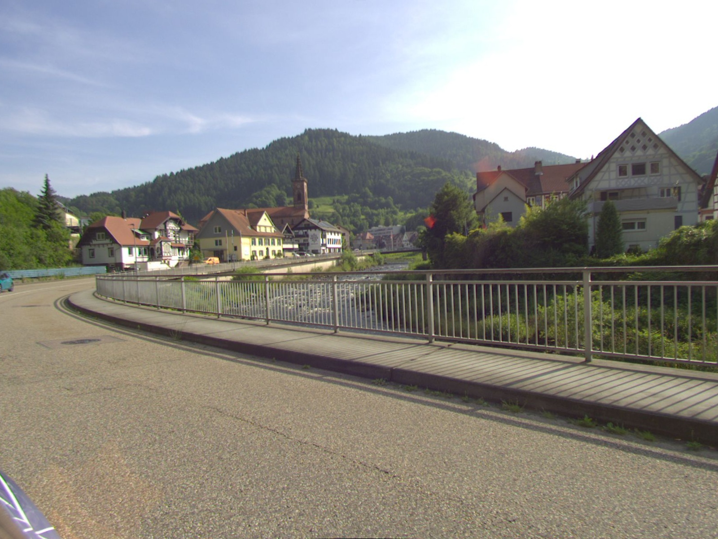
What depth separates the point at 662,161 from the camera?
4183 centimetres

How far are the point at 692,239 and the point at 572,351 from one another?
12.6m

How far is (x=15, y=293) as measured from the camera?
37848 mm

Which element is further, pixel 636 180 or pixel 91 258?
pixel 91 258

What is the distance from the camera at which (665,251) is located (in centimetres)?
3235

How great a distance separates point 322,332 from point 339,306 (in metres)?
0.94

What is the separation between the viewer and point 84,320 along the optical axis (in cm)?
1679

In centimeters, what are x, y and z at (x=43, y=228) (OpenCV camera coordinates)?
(-4838, -604, 6923)

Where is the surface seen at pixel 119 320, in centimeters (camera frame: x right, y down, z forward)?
(-776, 159, 1459)

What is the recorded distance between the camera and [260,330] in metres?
10.2

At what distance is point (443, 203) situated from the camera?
53.1 metres

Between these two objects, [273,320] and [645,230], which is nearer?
[273,320]

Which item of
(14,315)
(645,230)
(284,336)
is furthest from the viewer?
(645,230)

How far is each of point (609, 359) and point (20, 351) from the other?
2567cm

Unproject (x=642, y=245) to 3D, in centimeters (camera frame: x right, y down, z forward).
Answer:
(2509, -207, 3933)

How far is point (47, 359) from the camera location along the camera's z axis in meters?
8.69

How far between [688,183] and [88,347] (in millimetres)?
49028

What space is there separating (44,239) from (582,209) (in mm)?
69967

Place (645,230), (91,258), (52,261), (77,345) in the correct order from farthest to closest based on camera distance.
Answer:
(91,258)
(52,261)
(645,230)
(77,345)

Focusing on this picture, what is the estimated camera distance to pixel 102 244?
77324 millimetres

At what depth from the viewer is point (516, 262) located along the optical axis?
4447 centimetres

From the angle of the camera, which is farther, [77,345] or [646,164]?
[646,164]

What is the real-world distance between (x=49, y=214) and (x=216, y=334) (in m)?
75.9
